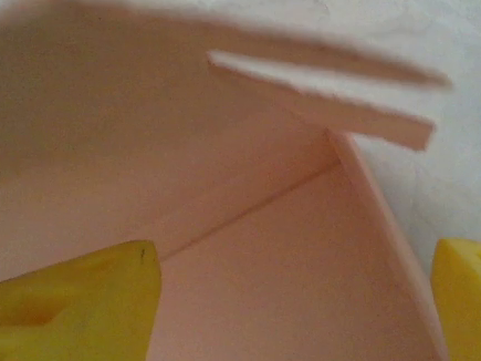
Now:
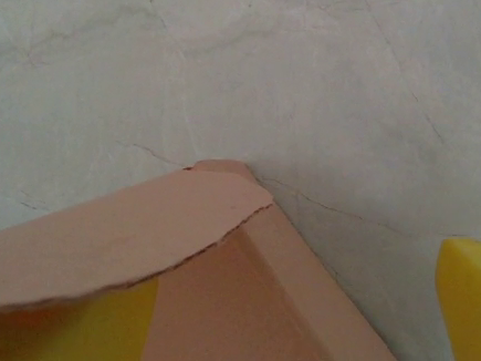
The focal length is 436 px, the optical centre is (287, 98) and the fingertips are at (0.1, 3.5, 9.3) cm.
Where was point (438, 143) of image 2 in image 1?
out of view
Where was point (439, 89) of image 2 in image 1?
out of view
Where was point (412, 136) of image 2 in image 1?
out of view
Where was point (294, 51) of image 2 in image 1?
[439, 51]
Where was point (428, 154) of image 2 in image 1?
out of view
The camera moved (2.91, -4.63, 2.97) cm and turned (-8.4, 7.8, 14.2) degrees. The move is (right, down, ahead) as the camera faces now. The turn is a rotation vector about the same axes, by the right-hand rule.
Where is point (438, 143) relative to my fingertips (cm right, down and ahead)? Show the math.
In image 1: out of view, so can't triangulate
Estimated depth ≈ 15.4 cm
Right of the camera = (x - centre x) · depth / focal length = (438 - 287) · 15.4 / 436 = 5.3 cm
Down from the camera = (y - centre y) · depth / focal length = (143 - 98) · 15.4 / 436 = 1.6 cm
From the fingertips = (right, down, depth) - fingertips = (5.3, 1.6, 15.4) - (0.1, 3.5, 9.3) = (5.2, -1.9, 6.1) cm
Is that point where the fingertips would close? no
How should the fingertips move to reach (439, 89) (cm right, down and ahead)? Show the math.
In image 1: out of view, so can't triangulate
Estimated depth ≈ 15.6 cm
Right of the camera = (x - centre x) · depth / focal length = (439 - 287) · 15.6 / 436 = 5.4 cm
Down from the camera = (y - centre y) · depth / focal length = (89 - 98) · 15.6 / 436 = -0.3 cm
From the fingertips = (right, down, depth) - fingertips = (5.4, -0.3, 15.6) - (0.1, 3.5, 9.3) = (5.3, -3.8, 6.3) cm
Is that point where the fingertips would close? no
